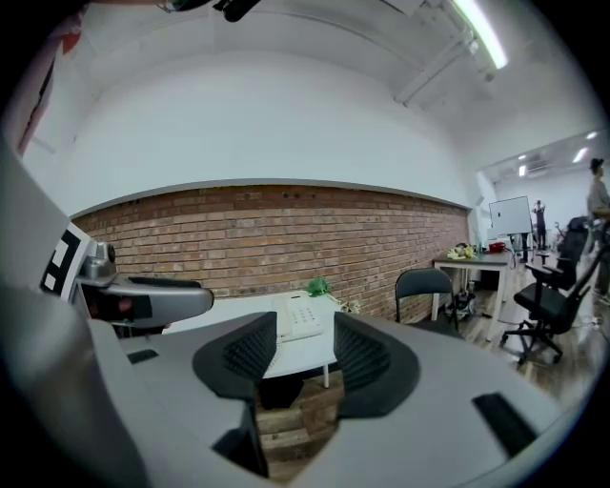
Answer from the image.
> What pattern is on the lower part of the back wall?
Brick pattern
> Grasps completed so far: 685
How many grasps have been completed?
685 grasps
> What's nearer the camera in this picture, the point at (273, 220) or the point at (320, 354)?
The point at (320, 354)
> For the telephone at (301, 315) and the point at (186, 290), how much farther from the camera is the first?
36.2 cm
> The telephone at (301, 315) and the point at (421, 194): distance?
146.6 cm
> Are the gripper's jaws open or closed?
Open
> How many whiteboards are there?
There is one whiteboard.
